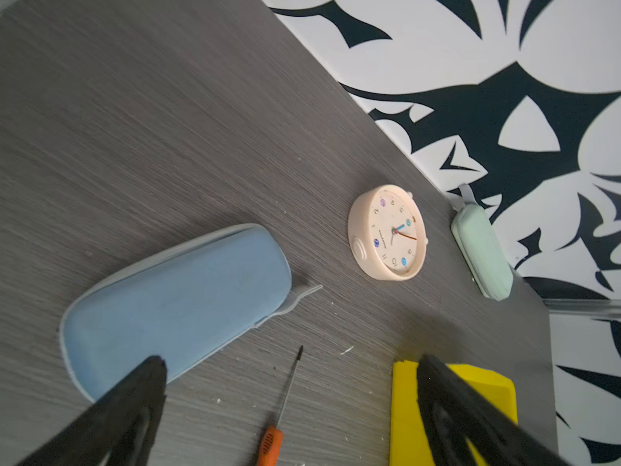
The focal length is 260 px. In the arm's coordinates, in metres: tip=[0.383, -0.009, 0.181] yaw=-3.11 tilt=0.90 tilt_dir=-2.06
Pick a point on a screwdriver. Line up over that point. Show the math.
Screwdriver: at (269, 449)
Going straight down, the gripper lands at: (191, 338)
Error right in the image ~ 0.082 m
Error up in the image ~ -0.095 m
Image right, in the arm's axes = (cos(yaw), sin(yaw)) = (cos(-3.11), sin(-3.11)) = (-1.000, -0.032)
Image up, in the arm's axes = (-sin(yaw), cos(yaw)) = (0.032, -1.000)
Move = error right * image right + error up * image up = 0.082 * (-1.000, -0.032) + (-0.095) * (0.032, -1.000) = (-0.085, 0.092) m
Goal = tip + move = (0.383, -0.009) + (-0.085, 0.092) = (0.298, 0.083) m
Length of the move = sqrt((-0.085)**2 + 0.092**2) = 0.125 m
Already lined up (within 0.02 m)? 0.125 >= 0.02, so no
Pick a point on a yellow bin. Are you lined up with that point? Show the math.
Yellow bin: at (409, 444)
Going straight down, the gripper lands at: (191, 338)
Error right in the image ~ 0.266 m
Error up in the image ~ -0.128 m
Image right, in the arm's axes = (cos(yaw), sin(yaw)) = (cos(-3.11), sin(-3.11)) = (-1.000, -0.032)
Image up, in the arm's axes = (-sin(yaw), cos(yaw)) = (0.032, -1.000)
Move = error right * image right + error up * image up = 0.266 * (-1.000, -0.032) + (-0.128) * (0.032, -1.000) = (-0.270, 0.119) m
Goal = tip + move = (0.383, -0.009) + (-0.270, 0.119) = (0.113, 0.110) m
Length of the move = sqrt((-0.270)**2 + 0.119**2) = 0.295 m
Lined up (within 0.02 m)? 0.295 >= 0.02, so no
